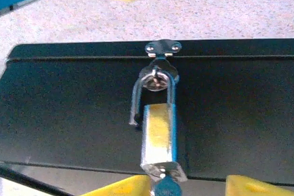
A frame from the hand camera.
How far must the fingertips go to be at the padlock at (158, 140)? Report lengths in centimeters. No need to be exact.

I estimate 3 cm.

